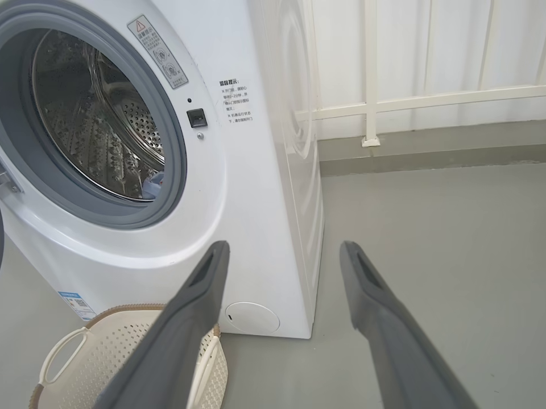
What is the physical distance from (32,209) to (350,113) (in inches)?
38.76

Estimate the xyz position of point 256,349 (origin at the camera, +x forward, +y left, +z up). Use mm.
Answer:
(562, 32, -292)

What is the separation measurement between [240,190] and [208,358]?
9.73 inches

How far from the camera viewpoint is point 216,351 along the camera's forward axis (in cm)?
43.3

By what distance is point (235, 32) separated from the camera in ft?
0.890

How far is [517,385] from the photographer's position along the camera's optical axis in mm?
414

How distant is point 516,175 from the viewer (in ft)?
2.807

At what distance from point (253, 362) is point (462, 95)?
107.3 centimetres

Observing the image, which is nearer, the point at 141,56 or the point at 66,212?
the point at 141,56

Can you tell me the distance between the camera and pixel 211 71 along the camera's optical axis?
296mm

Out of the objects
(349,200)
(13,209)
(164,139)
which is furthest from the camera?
(349,200)

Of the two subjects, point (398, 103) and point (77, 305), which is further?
point (398, 103)

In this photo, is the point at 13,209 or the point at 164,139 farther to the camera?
the point at 13,209

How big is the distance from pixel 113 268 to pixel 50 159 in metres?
0.233

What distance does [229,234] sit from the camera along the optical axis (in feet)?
1.387

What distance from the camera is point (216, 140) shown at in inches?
14.09

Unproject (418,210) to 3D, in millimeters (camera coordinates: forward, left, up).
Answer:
(817, -431, -17)

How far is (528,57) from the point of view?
2.827ft

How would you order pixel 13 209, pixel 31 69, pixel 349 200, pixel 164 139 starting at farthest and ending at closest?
pixel 349 200, pixel 13 209, pixel 31 69, pixel 164 139

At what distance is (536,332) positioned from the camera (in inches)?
18.59

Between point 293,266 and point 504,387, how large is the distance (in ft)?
1.253

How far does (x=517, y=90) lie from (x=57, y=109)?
133.6 centimetres

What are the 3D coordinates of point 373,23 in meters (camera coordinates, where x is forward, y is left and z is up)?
(0.854, -0.315, 0.570)
